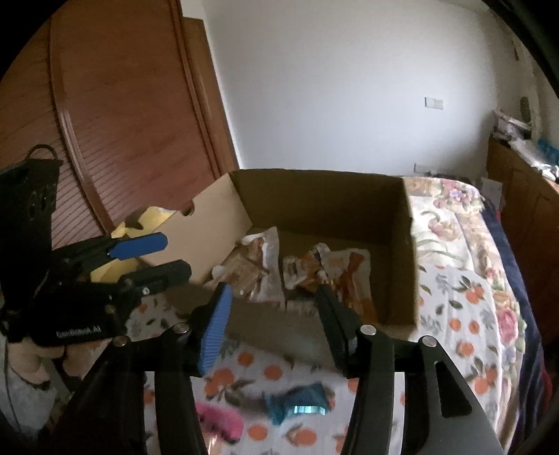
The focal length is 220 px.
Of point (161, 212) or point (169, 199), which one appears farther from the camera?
point (169, 199)

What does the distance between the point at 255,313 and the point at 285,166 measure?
2.097 meters

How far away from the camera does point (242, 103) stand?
1837mm

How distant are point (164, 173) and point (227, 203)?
0.673 m

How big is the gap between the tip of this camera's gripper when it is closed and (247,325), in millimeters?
87

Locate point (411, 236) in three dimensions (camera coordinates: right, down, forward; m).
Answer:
(0.129, 0.005, 0.171)

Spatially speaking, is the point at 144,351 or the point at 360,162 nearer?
the point at 144,351

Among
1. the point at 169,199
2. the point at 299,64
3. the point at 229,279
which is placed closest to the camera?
the point at 229,279

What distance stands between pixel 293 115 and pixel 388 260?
1.816 meters

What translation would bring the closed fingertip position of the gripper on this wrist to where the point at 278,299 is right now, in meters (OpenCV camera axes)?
(0.006, 0.055, 0.152)

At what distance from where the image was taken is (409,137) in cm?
142.7

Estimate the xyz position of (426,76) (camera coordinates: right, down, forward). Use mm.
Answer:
(1202, -1226, 1029)

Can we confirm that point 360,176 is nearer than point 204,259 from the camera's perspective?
Yes

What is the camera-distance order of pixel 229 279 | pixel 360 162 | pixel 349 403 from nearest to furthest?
pixel 349 403
pixel 229 279
pixel 360 162

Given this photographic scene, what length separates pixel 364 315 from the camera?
22.5 cm

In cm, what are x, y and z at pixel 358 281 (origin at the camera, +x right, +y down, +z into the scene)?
(11.4, 6.6, 26.6)

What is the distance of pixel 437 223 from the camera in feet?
2.331

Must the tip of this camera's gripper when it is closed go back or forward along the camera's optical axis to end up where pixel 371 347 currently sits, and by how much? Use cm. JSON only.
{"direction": "back", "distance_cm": 6.5}

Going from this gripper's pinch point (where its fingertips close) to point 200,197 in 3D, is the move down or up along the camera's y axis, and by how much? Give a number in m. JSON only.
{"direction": "up", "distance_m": 0.092}

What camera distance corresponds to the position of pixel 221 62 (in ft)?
5.224

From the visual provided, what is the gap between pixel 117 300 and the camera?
0.100 m

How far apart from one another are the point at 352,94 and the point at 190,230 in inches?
69.13

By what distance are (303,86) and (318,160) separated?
2.356ft

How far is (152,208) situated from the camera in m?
0.652

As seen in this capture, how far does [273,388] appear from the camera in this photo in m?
0.193

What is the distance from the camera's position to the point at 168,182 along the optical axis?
0.898 meters

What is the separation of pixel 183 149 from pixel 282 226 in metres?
0.818
